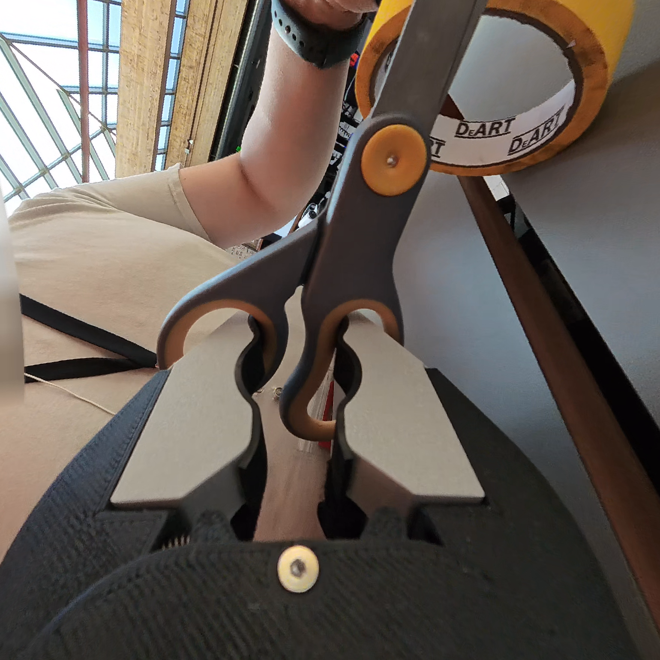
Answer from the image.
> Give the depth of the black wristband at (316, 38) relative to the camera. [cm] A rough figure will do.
Close to 23 centimetres.
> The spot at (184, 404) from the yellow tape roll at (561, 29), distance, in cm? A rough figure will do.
The distance is about 16 centimetres.
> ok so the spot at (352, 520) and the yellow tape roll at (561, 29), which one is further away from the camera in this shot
The spot at (352, 520) is further away.
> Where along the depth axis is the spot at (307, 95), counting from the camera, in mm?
It's 281 millimetres away.
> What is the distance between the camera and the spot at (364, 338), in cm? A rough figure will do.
Depth: 11 centimetres.
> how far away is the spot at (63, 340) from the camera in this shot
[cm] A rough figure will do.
It's about 28 centimetres away.
